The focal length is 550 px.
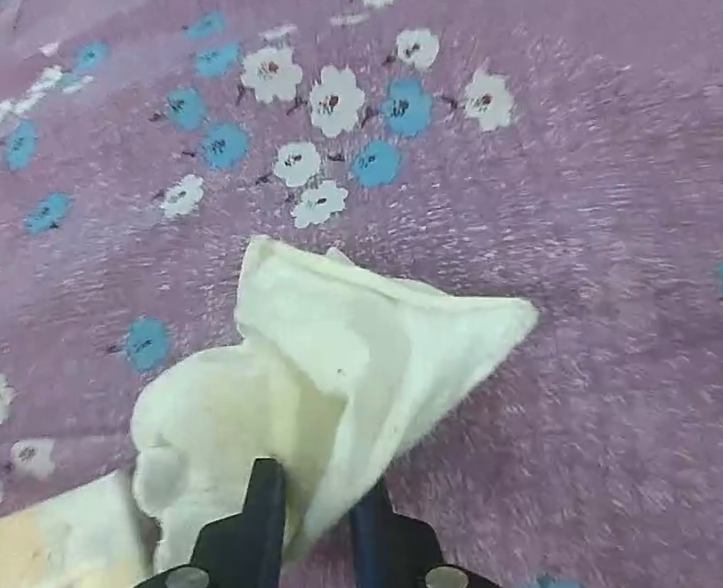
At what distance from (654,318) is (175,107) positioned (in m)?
0.201

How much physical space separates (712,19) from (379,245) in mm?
195

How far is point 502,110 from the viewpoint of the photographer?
18.6 cm

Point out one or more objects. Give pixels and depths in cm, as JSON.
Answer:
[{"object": "white cloth", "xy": [341, 365], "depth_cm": 12.2}, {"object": "purple flowered tablecloth", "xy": [653, 178], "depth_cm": 16.3}]

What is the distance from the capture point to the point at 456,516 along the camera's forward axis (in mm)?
132

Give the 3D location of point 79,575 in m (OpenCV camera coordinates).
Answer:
(-0.079, 0.079, 0.126)

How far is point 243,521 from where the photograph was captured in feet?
0.302

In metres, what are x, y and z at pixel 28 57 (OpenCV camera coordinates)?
(-0.208, -0.158, 0.282)

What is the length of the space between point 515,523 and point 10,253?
22.2 cm

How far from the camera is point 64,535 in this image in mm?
132

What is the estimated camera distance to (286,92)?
0.685 feet

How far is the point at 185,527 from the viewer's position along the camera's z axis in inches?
4.67

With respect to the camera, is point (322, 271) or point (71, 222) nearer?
point (322, 271)

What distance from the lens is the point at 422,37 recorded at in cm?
21.0

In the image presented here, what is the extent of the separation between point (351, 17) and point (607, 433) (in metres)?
0.197

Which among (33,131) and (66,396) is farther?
(33,131)

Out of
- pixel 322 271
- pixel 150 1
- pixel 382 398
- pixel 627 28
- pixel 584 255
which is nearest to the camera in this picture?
pixel 382 398

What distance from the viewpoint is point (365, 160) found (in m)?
0.187
